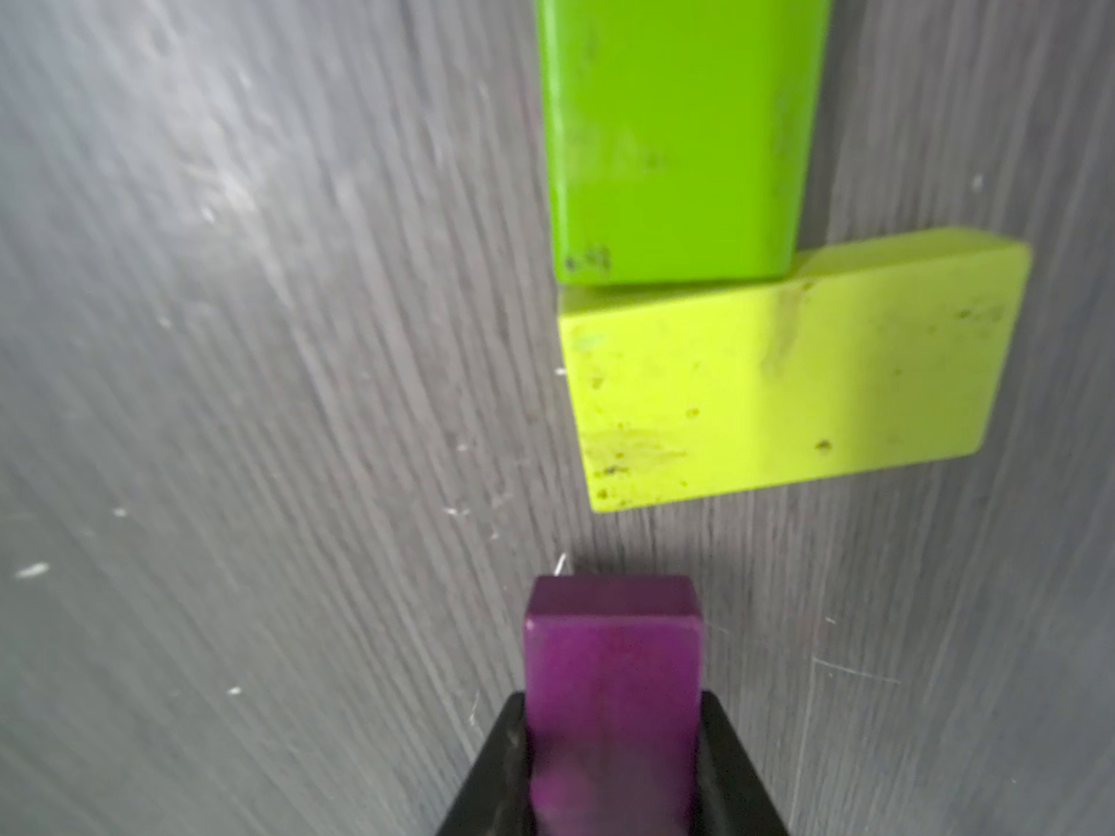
How long is the lime block at (791, 368) from one end to the other?
A: 5.8 centimeters B: 10.5 centimeters
Answer: A
How wide is the lime block at (791, 368) where the fingers would close on it?
A: 2.8 centimeters B: 4.0 centimeters
Answer: A
Pick the farther one: the green block at (681, 139) or the purple block at (614, 647).
A: the green block B: the purple block
Answer: B
